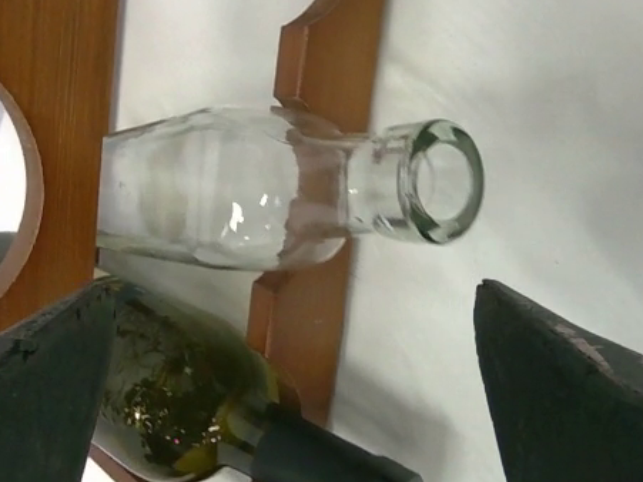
viewer distance to point (191, 311): 281 millimeters
distance camera to point (412, 14): 229 millimeters
which farther point (153, 161) or point (64, 305): Point (153, 161)
depth at point (599, 464): 90 millimeters
point (347, 284) depth: 257 millimeters
dist point (191, 311) to point (153, 161): 93 millimeters
point (454, 338) distance to camera: 225 millimeters
